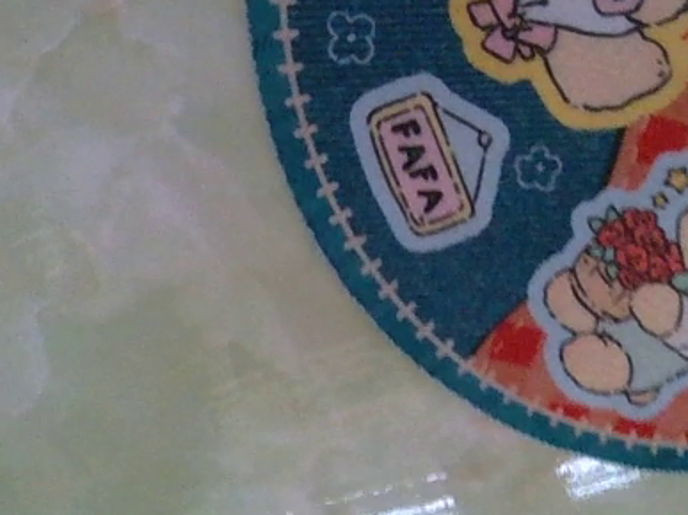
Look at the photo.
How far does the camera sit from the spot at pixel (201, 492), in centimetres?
15.0 cm

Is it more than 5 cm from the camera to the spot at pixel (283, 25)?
yes

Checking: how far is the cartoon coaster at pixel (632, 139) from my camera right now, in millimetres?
122 mm

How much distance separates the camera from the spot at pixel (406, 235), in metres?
0.130 m

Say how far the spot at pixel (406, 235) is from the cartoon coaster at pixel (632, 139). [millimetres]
44 mm

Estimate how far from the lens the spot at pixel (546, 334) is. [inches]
5.2 in

